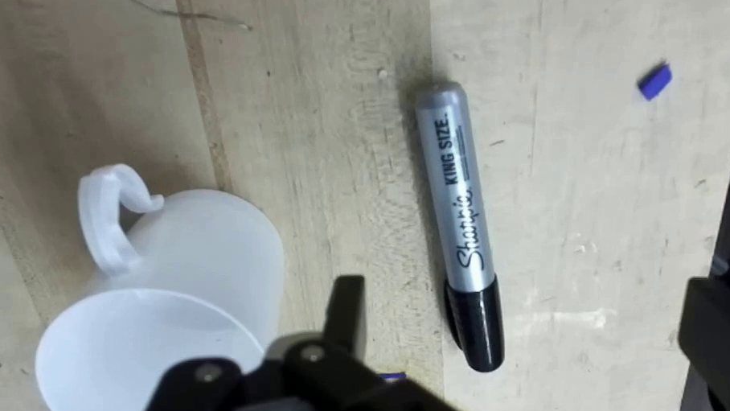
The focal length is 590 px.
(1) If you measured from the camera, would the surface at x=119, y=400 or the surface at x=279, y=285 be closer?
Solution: The surface at x=119, y=400.
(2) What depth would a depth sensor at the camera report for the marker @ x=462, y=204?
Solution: 240 millimetres.
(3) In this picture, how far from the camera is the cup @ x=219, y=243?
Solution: 217 millimetres.
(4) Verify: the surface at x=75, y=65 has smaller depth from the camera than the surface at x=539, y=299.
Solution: Yes.
